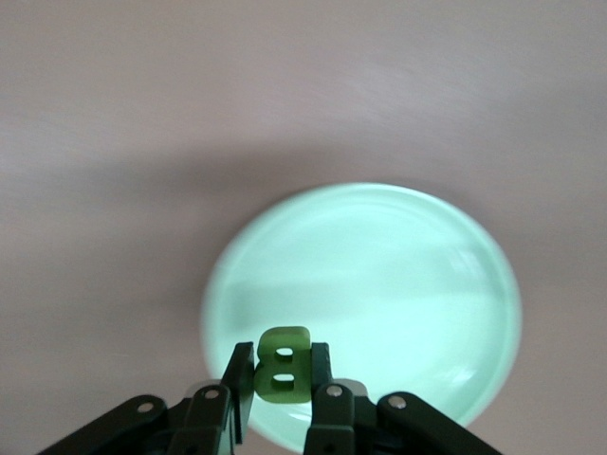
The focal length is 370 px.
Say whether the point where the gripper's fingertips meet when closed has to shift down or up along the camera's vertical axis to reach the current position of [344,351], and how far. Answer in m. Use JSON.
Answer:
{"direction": "down", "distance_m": 0.027}

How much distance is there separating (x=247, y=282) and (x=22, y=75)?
0.19m

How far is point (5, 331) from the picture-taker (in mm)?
269

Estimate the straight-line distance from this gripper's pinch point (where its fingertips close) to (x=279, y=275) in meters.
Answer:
0.09

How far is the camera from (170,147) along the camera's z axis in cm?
23.5

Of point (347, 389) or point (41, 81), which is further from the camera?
point (41, 81)

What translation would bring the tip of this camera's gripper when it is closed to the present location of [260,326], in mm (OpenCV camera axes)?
(-21, 8, 92)

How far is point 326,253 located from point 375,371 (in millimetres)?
95

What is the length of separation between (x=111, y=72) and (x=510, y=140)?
0.25 m

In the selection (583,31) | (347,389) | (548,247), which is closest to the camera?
(347,389)

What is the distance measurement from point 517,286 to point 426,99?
142mm

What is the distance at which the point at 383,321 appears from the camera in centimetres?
25.6

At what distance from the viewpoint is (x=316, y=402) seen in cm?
11.2

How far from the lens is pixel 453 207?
0.23 meters

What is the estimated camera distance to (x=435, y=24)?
0.704 feet

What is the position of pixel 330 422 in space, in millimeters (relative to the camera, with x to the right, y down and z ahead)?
(7, 53, 100)

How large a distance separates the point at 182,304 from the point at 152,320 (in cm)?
2.7

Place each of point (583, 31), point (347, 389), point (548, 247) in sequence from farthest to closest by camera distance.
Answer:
point (548, 247) → point (583, 31) → point (347, 389)

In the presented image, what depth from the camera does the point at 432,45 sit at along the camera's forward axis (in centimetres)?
21.7

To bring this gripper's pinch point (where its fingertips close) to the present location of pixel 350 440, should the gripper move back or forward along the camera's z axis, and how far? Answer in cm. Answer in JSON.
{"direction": "back", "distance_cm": 7.6}

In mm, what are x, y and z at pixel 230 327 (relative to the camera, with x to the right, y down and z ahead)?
(-50, 66, 246)

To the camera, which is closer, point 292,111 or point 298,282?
point 292,111

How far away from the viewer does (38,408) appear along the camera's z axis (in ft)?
0.93

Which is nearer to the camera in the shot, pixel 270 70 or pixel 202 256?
pixel 270 70

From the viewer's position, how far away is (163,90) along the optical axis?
227 mm

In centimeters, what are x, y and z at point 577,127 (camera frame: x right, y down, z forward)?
(16.8, -6.3, 22.6)

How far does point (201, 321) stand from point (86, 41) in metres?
0.20
